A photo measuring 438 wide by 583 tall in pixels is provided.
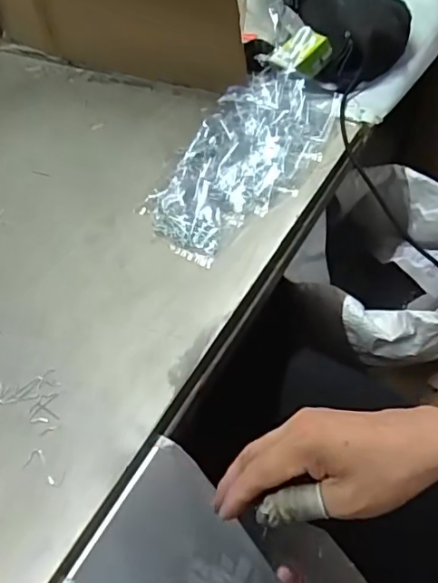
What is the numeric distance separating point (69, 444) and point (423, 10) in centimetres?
83.2

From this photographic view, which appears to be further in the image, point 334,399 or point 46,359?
point 334,399

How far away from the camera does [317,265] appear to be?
0.766 metres

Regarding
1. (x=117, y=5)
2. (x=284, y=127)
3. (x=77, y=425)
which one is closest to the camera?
(x=77, y=425)

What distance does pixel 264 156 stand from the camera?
0.595 m

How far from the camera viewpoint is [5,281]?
54.2 cm

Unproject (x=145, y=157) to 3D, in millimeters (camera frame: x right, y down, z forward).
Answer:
(-95, -175, 684)

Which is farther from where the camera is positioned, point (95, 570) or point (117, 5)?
point (117, 5)

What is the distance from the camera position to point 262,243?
54.2 centimetres

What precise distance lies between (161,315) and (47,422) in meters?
0.126

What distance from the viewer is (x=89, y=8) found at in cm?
74.6

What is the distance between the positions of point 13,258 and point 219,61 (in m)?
0.424

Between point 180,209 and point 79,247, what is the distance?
0.366ft

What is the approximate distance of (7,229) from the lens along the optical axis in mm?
588

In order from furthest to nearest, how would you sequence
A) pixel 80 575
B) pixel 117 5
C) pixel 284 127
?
1. pixel 117 5
2. pixel 284 127
3. pixel 80 575

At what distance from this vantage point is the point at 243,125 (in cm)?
64.6

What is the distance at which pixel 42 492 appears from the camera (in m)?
0.401

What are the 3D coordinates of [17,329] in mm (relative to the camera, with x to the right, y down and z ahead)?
(-182, 32, 502)

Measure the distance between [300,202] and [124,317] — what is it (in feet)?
0.747

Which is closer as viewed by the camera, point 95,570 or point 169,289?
point 95,570

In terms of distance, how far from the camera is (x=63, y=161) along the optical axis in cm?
67.1

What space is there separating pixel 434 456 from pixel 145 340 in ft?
0.817

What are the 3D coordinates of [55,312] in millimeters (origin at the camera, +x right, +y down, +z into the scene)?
(-151, 18, 511)
